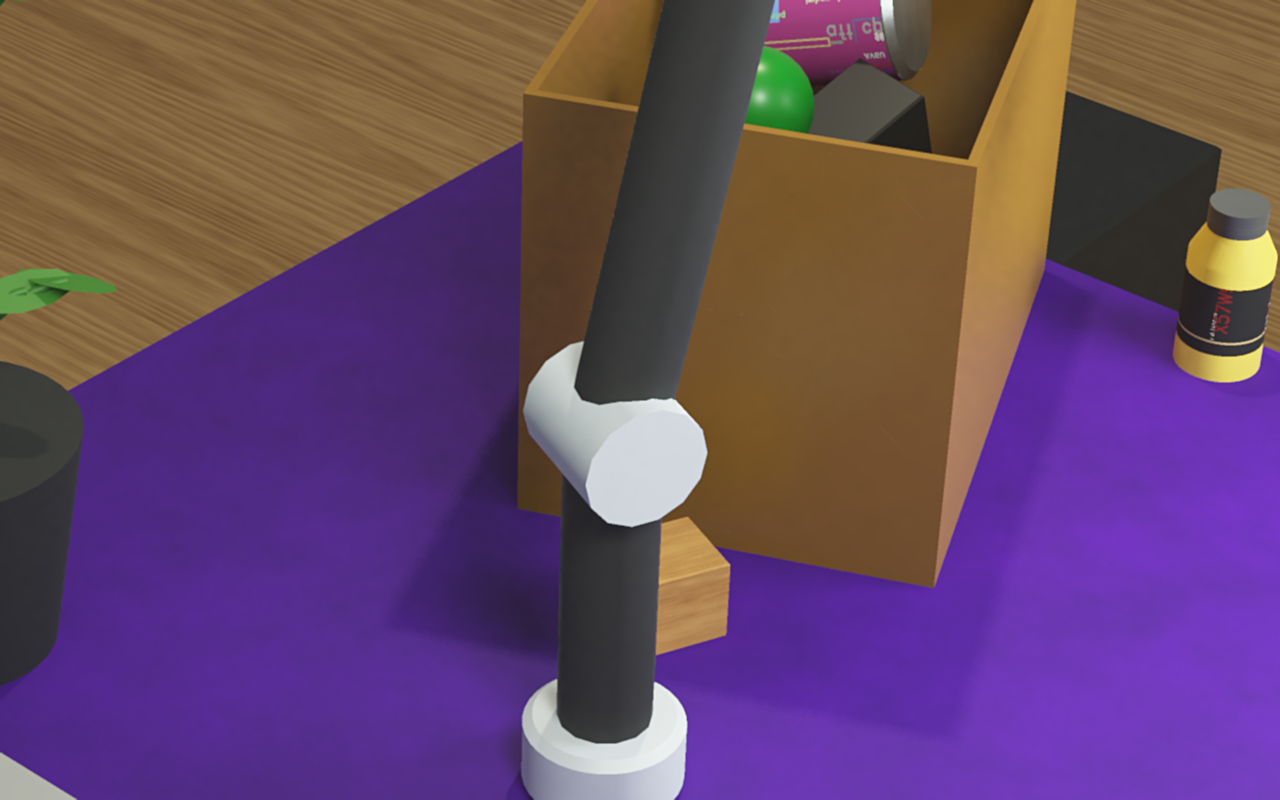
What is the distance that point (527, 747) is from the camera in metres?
1.309

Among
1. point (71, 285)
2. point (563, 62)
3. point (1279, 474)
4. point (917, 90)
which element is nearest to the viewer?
point (71, 285)

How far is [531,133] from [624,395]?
216 millimetres

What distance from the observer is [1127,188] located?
3.017 m

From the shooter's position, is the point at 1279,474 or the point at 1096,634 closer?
the point at 1096,634

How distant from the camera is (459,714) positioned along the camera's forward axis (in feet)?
4.486

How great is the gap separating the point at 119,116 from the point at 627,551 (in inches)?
98.82

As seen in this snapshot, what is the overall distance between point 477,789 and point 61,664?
0.200 m

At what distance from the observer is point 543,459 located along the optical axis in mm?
1478

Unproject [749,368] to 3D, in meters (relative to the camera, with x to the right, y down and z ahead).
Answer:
(0.049, -0.014, 1.420)

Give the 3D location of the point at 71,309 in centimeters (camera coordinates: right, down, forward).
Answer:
(-59.0, -9.4, 330.0)

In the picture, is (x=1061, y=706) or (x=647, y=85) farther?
(x=1061, y=706)

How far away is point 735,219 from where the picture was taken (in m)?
1.381

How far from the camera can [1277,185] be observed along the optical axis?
3.608 meters

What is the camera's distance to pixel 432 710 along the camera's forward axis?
1369 mm

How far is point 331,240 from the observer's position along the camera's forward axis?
3436 mm

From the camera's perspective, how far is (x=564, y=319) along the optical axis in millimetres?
1433

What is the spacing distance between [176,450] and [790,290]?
32.8 centimetres

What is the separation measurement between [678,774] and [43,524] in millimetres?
286

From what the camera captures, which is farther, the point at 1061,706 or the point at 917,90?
the point at 917,90

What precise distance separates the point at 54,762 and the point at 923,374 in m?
0.409

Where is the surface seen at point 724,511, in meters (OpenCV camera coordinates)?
(0.039, 0.051, 1.465)

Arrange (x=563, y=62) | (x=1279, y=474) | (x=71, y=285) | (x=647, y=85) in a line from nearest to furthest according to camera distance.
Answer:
1. (x=647, y=85)
2. (x=71, y=285)
3. (x=563, y=62)
4. (x=1279, y=474)
